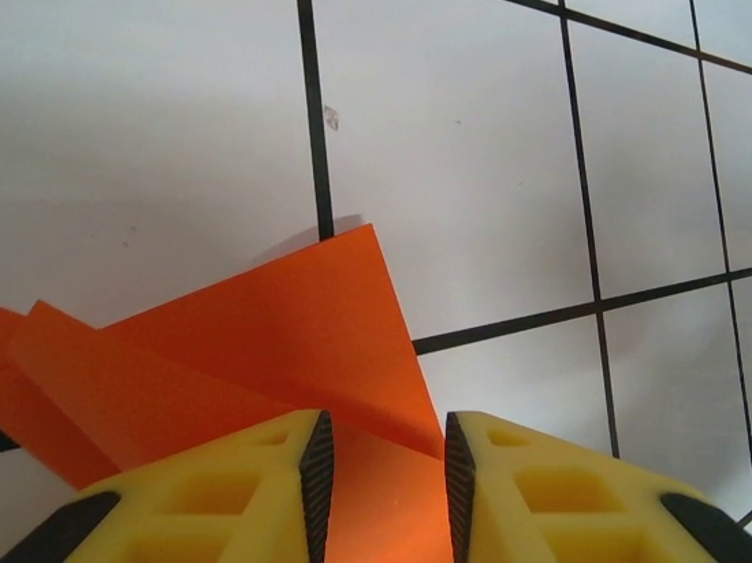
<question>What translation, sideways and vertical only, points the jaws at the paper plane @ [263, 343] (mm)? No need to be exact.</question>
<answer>left 25, up 5</answer>
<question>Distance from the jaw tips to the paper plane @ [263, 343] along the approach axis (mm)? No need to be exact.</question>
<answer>19</answer>
